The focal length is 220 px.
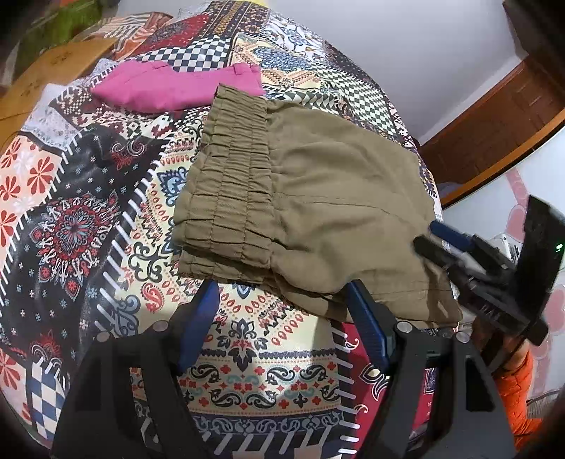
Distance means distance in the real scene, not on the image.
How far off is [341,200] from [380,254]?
0.159ft

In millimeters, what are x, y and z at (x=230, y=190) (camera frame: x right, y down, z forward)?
(-29, -20, 114)

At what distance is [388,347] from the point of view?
0.06m

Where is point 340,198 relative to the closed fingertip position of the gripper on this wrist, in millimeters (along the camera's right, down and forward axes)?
(42, -56, 24)

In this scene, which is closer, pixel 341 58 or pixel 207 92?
pixel 207 92

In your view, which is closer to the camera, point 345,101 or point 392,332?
point 392,332

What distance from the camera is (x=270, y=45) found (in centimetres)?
37.9

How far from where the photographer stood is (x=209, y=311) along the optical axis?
89 mm

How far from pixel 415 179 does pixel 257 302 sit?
364 millimetres

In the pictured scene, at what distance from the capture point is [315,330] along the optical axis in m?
0.11

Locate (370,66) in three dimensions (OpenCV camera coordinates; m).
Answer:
(0.663, -1.224, 1.221)

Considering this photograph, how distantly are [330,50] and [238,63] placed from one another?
0.40 metres

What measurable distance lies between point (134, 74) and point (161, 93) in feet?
0.28

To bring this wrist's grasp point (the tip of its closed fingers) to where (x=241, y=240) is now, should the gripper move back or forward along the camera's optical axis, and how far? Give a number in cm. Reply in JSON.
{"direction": "back", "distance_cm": 2.5}

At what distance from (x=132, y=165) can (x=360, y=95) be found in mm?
518

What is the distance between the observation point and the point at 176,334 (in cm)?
6.4

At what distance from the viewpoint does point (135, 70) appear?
205mm

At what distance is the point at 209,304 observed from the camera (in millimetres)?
90

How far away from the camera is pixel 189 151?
6.26 inches

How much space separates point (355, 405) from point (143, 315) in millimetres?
130

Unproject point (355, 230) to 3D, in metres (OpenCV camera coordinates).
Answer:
(0.049, 0.002, 0.144)

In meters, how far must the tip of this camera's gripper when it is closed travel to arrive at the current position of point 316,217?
0.05

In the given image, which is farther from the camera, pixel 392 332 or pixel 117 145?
pixel 117 145

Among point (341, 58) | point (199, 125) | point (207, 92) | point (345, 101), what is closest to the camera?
point (199, 125)

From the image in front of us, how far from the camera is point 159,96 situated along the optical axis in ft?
0.66

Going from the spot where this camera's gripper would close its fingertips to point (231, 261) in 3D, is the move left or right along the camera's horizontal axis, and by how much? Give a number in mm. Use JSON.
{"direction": "left", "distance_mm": 28}

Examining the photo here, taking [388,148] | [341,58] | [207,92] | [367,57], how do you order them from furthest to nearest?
1. [367,57]
2. [341,58]
3. [388,148]
4. [207,92]
